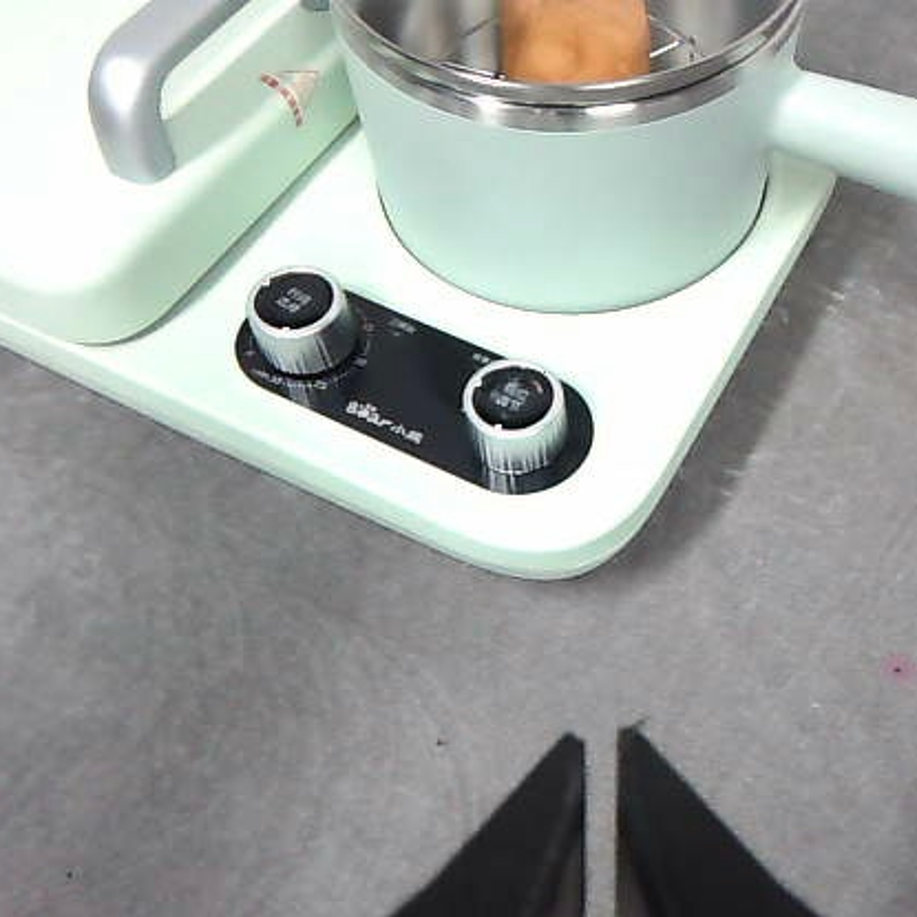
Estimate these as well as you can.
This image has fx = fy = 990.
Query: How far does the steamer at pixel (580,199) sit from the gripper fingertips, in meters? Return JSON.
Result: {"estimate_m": 0.236}
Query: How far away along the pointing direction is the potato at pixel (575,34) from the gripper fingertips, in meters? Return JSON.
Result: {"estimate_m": 0.251}
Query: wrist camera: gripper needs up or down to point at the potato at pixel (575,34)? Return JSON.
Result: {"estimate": "up"}
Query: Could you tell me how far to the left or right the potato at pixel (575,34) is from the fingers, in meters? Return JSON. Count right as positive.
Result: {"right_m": -0.007}
